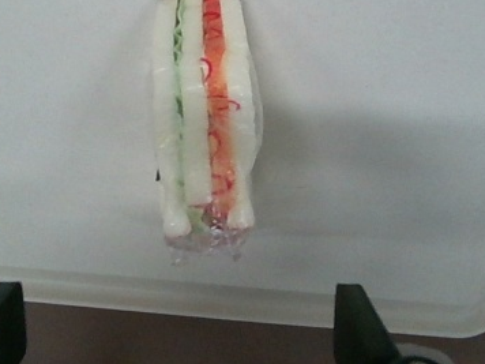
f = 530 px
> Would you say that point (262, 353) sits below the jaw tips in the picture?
yes
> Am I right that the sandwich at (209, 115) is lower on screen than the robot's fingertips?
no
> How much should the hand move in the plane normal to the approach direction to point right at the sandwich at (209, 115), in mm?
6 right and 40 up
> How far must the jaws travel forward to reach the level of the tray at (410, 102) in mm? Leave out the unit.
163
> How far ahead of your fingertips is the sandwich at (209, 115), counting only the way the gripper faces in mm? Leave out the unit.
99
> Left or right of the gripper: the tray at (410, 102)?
right
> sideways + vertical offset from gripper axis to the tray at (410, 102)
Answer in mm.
126 right and 37 up
